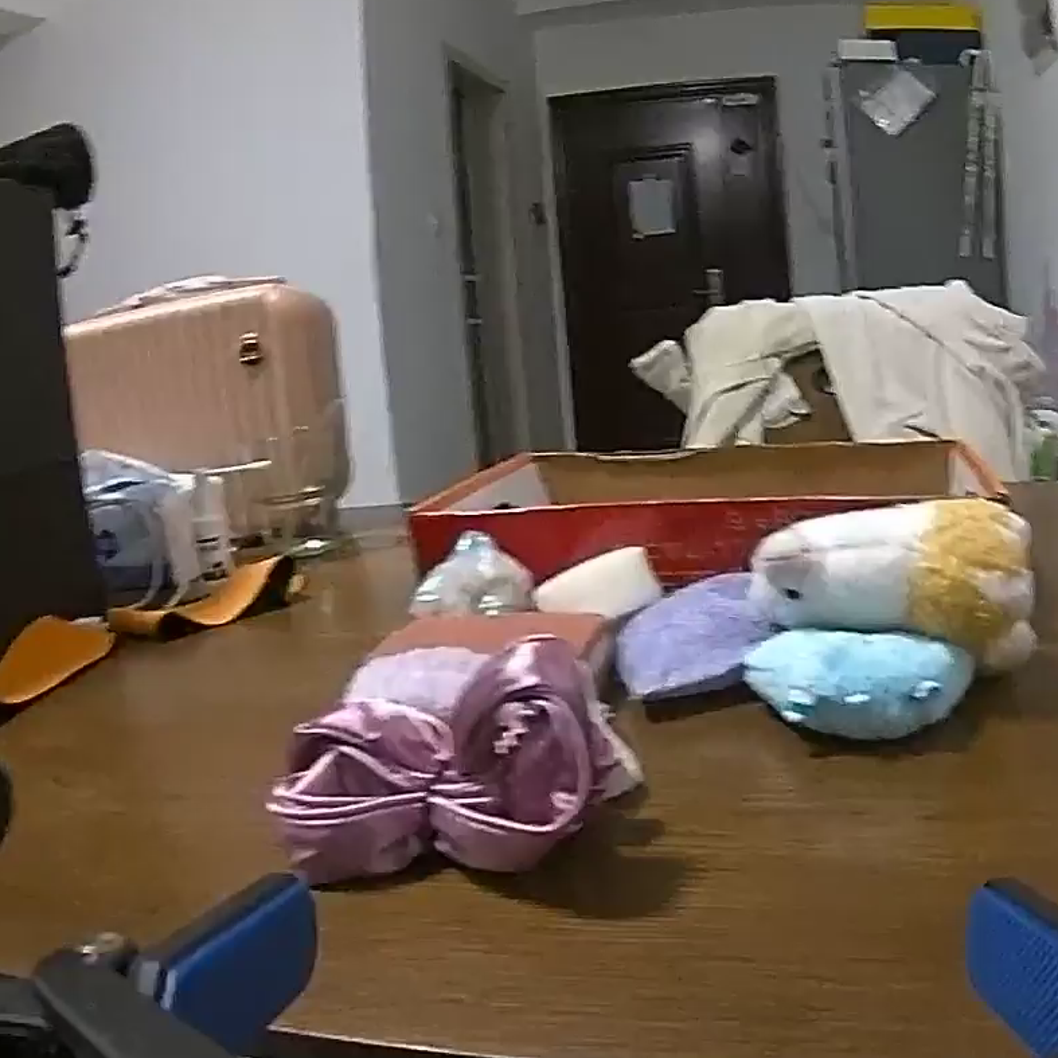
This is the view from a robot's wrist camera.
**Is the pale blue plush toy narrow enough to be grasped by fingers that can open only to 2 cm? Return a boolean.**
false

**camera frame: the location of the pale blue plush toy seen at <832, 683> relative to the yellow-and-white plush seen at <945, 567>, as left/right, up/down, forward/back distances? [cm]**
4.8 cm left, 4.5 cm down and 1.0 cm back

